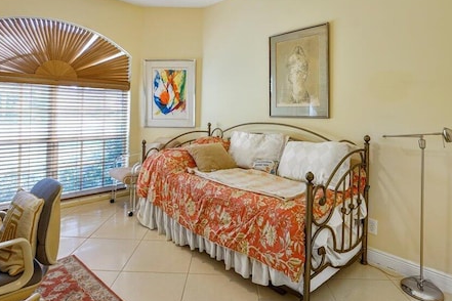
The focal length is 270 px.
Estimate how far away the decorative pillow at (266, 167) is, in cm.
271.5
